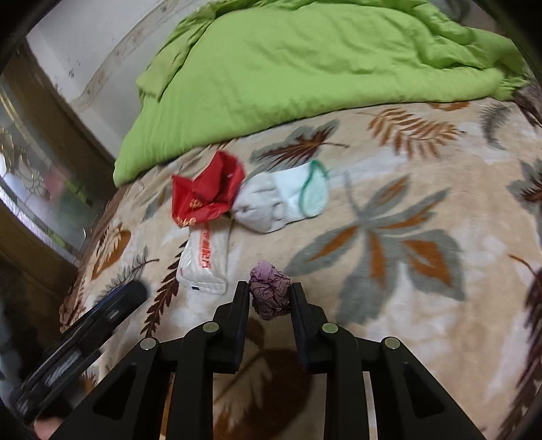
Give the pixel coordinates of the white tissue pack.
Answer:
[205,262]

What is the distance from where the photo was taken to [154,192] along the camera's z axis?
39.9 cm

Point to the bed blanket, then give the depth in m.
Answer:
(423, 305), 0.108 m

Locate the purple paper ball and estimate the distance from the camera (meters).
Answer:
(270, 293), 0.117 meters

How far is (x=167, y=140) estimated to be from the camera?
41.8 cm

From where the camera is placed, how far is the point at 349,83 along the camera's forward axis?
0.277 m

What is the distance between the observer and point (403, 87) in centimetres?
23.0

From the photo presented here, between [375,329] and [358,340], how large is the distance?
0.060 m

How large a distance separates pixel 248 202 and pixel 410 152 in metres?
0.195

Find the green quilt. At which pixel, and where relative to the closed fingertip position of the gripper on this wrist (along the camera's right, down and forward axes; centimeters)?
(305, 74), offset (7.3, -34.8, 18.6)

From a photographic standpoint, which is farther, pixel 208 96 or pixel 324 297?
pixel 208 96

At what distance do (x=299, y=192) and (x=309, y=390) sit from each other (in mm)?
171

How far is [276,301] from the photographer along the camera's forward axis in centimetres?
11.7

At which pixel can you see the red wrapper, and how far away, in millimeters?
(203, 195), 189 millimeters

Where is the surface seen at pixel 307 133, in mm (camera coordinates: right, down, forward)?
(63, -158, 296)

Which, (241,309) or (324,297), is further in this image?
(324,297)

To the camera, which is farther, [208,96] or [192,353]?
[208,96]

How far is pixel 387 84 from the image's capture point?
0.243 metres

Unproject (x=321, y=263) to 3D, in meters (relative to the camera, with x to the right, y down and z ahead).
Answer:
(0.045, 0.024, 0.167)

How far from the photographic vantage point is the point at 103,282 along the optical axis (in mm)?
303

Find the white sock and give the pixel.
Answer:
(281, 200)

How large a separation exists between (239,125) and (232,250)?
27.3cm

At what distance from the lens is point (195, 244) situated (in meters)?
0.194
